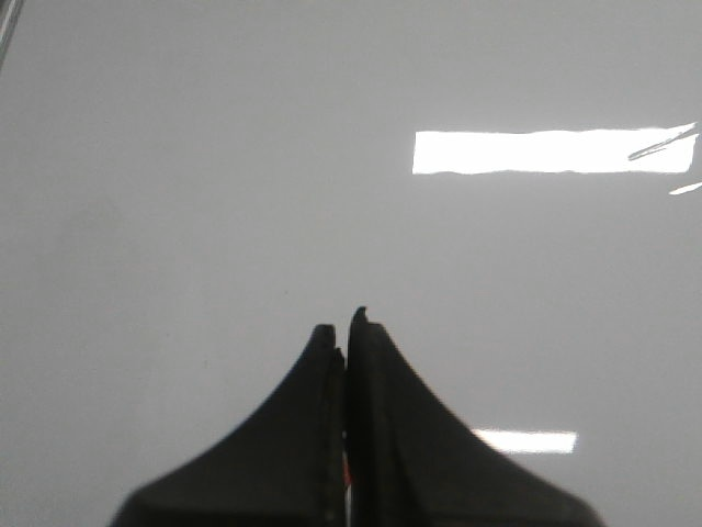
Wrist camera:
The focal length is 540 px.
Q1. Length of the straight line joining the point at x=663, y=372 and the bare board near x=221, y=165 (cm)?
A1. 37.9 centimetres.

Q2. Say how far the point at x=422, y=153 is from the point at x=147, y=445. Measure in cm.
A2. 30.4 centimetres.

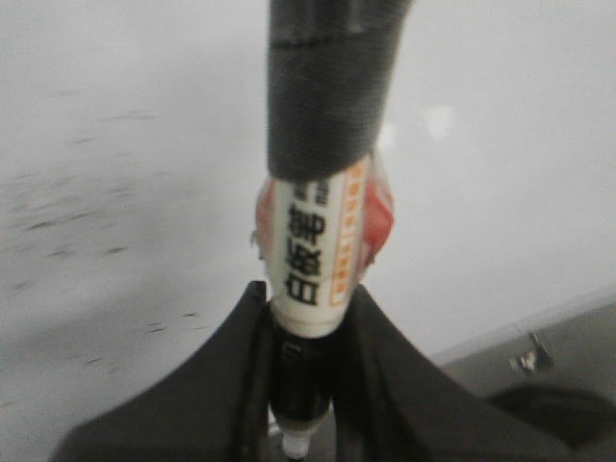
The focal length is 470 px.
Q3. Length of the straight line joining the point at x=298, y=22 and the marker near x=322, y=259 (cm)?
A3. 3.9 centimetres.

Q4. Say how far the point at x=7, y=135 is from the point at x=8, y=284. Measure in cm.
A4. 7.0 centimetres.

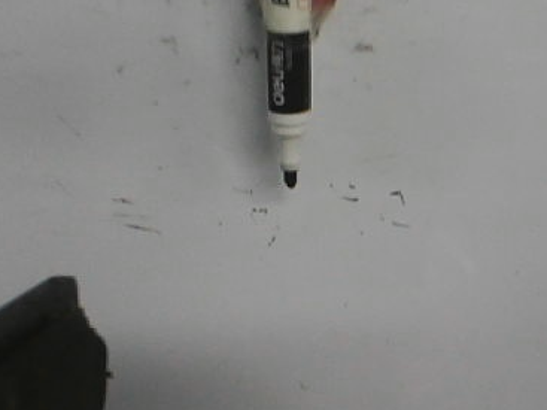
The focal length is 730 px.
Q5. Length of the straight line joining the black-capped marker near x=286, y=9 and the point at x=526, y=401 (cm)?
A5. 21.5 centimetres.

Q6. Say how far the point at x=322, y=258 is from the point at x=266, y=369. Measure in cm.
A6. 6.5 centimetres.

